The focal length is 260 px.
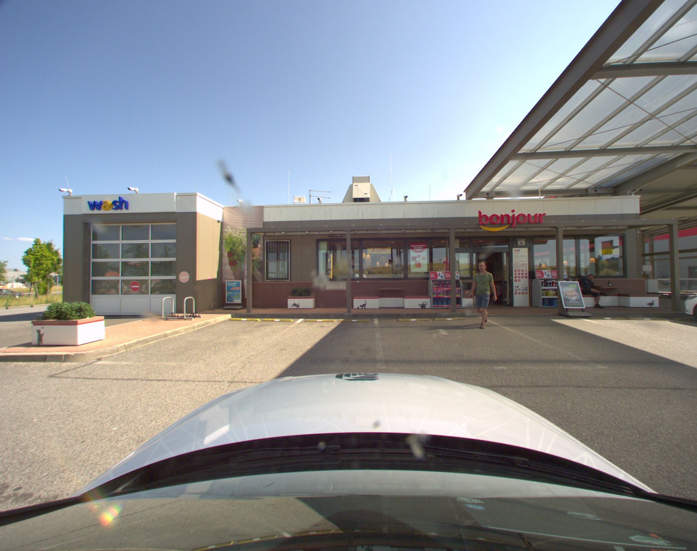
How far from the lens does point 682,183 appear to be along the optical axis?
43.9ft

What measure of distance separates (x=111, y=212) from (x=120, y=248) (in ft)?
4.41

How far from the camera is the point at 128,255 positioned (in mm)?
12388

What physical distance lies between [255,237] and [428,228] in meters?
7.15

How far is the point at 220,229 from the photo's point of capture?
1110 centimetres

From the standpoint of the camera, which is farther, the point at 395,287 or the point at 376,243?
the point at 376,243

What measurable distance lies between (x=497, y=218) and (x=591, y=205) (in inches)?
194

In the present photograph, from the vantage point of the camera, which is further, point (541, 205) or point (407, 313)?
point (541, 205)

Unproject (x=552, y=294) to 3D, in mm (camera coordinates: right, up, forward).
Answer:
(7637, -784, 9989)

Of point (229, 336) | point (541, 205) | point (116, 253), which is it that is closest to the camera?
point (229, 336)

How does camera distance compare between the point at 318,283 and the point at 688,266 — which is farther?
the point at 688,266

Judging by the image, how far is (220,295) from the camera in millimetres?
11091

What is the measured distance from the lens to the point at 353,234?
36.1ft

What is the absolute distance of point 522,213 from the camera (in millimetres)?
10697

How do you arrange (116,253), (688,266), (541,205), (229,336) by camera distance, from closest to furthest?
(229,336) < (541,205) < (116,253) < (688,266)

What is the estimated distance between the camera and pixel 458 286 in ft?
34.5

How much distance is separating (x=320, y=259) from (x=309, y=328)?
4.30 m

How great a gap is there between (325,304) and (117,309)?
785cm

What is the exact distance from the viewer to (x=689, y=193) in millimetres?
13900

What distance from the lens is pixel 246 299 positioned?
1115 cm

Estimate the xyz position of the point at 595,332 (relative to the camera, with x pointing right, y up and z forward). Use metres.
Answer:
(5.89, -1.40, 6.34)

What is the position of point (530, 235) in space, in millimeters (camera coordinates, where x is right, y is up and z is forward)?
(7195, 1548, 10621)

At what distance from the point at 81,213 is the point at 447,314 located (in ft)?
46.0
